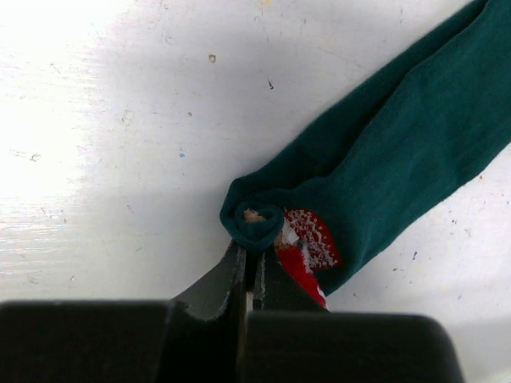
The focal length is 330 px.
> Say how far the tool tip is from the teal fabric at 419,130.
A) 10.0 cm B) 6.3 cm
A)
